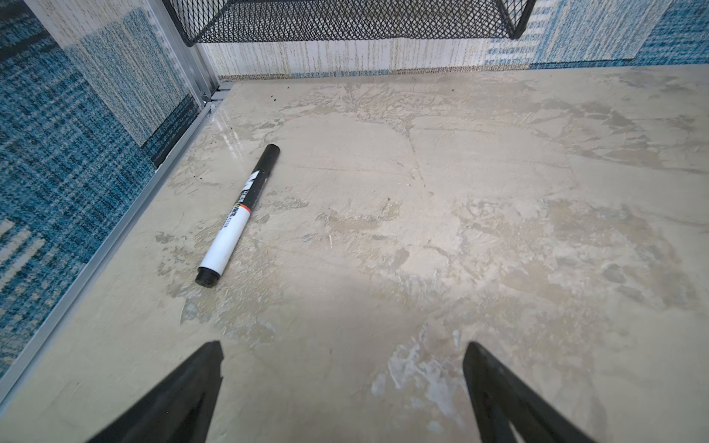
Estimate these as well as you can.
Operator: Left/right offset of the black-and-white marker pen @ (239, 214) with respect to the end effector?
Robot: left 0.082 m
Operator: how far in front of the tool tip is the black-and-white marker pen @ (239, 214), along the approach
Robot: 0.125 m
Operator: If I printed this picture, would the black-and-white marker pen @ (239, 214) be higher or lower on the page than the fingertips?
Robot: higher
